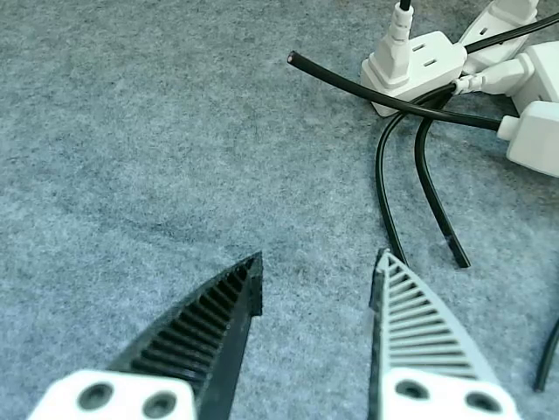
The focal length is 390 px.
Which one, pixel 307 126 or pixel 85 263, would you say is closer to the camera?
pixel 85 263

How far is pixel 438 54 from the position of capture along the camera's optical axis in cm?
21.1

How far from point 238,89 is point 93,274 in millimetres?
133

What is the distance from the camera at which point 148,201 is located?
20.4cm

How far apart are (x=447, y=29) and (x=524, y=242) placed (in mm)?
147

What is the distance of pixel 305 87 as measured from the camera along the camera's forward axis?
0.243 m

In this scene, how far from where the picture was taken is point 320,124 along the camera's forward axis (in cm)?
22.9

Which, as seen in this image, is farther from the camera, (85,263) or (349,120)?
(349,120)

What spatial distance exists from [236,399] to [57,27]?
263mm

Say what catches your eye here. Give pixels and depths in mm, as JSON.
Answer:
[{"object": "white plug", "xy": [399, 39], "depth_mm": 189}]

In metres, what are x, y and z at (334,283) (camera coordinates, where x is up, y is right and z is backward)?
(-0.033, 0.025, -0.183)

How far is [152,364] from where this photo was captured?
0.276 feet

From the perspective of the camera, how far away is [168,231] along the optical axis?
196 mm

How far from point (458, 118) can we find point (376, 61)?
52 millimetres

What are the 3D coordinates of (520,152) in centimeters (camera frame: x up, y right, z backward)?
(2.8, 11.6, -19.1)

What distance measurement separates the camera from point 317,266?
0.615ft

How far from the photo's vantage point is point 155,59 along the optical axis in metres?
0.253

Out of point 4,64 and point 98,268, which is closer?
point 98,268
